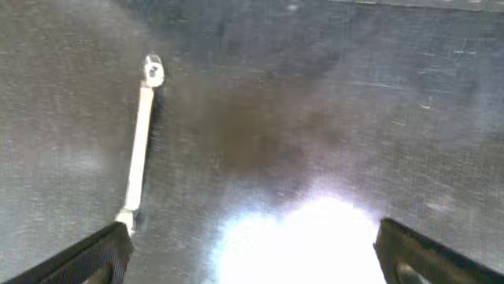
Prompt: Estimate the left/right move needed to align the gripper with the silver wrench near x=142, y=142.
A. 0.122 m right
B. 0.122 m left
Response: B

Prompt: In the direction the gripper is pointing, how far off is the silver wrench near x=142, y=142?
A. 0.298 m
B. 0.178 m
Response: B

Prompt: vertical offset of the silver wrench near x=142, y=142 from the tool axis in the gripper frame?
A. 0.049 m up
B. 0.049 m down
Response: B

